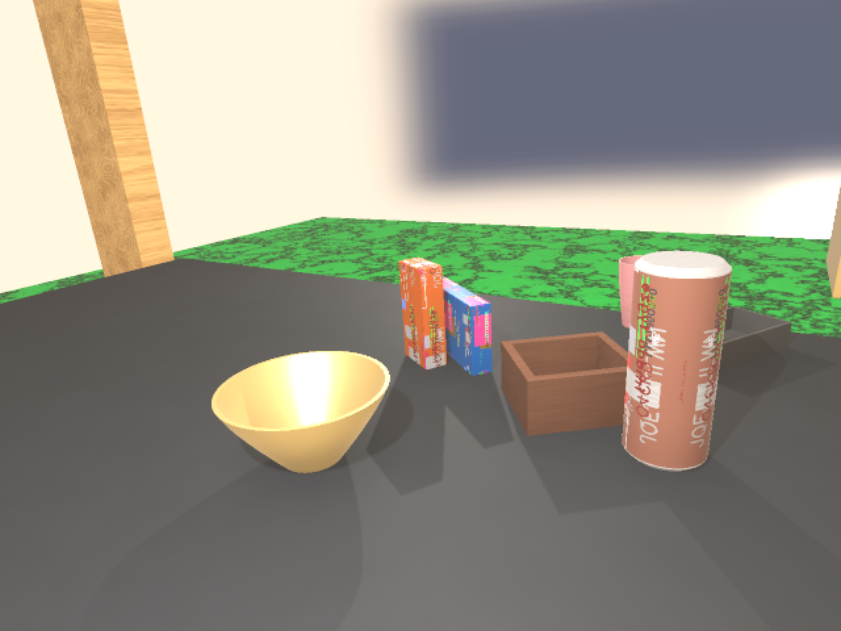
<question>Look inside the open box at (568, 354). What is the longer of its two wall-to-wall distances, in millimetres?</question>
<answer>Approx. 74 millimetres</answer>
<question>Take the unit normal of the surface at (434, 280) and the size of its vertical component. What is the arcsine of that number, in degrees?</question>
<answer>Approx. 0 degrees</answer>
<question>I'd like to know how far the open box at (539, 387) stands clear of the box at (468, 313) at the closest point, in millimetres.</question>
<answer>Approx. 33 millimetres</answer>
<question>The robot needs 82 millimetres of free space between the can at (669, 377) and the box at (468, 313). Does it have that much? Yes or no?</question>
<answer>Yes</answer>
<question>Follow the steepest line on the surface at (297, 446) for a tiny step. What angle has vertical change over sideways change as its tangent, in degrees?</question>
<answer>Approx. 57 degrees</answer>
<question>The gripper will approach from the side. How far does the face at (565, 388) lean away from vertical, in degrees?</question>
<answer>Approx. 0 degrees</answer>
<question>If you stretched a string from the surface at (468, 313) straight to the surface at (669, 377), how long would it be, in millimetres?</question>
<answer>Approx. 192 millimetres</answer>
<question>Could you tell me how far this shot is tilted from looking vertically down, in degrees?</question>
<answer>Approx. 71 degrees</answer>
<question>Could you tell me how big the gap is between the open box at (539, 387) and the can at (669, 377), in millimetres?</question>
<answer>Approx. 11 millimetres</answer>
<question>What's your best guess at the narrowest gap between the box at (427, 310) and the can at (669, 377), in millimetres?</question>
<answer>Approx. 187 millimetres</answer>
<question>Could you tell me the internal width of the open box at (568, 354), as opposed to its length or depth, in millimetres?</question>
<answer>Approx. 63 millimetres</answer>
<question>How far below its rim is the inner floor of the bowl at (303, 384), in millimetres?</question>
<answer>Approx. 50 millimetres</answer>
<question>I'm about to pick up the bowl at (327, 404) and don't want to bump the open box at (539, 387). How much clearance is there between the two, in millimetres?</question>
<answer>Approx. 97 millimetres</answer>
